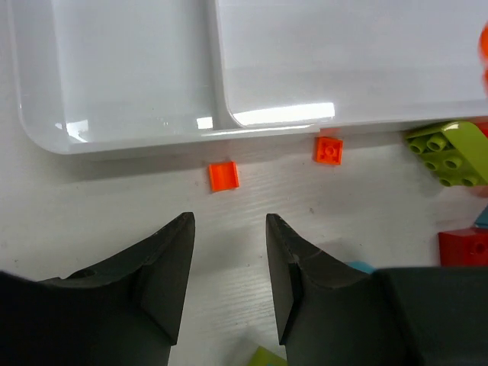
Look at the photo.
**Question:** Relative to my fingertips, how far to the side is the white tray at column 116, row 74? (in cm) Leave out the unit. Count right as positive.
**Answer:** -6.8

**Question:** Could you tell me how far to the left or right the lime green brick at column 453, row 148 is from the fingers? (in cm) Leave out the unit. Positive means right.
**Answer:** 13.0

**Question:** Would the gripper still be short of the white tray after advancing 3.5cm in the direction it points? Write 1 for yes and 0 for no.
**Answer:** 1

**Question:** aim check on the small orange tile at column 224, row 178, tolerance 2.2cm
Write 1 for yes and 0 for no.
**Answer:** 1

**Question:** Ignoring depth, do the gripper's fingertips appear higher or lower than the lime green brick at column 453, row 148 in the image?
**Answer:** lower

